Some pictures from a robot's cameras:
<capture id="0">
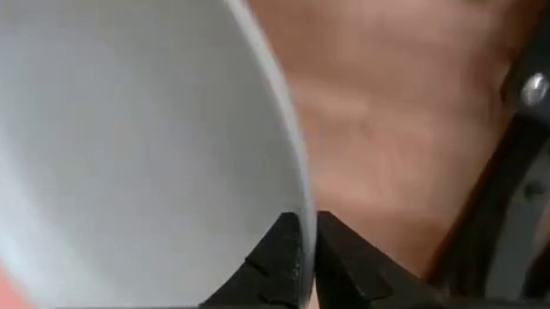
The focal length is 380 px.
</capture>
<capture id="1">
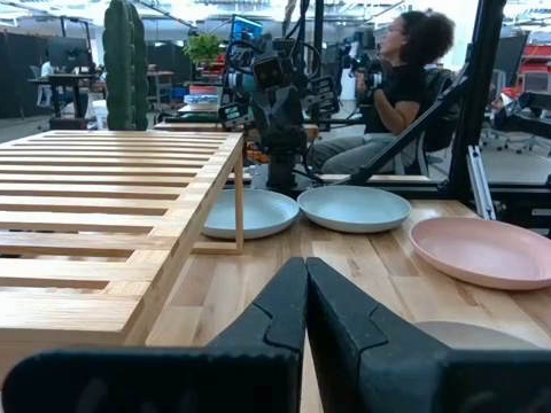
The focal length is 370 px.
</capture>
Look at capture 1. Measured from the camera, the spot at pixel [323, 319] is 8.0 cm away.
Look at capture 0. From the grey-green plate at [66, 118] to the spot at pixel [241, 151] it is 8.3 cm.
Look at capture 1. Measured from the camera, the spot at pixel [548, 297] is 43.6 cm away.
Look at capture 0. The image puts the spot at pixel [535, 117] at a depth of 17.4 cm.
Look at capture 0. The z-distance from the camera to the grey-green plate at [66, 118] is 15.7 cm.
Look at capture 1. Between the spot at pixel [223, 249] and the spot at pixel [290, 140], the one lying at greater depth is the spot at pixel [290, 140].
